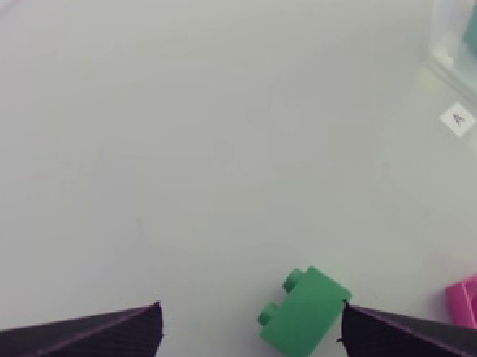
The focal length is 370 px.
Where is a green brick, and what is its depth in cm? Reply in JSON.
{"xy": [296, 323], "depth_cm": 12.6}
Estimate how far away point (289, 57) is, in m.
0.20
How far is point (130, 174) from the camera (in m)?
0.19
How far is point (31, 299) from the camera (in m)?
0.18
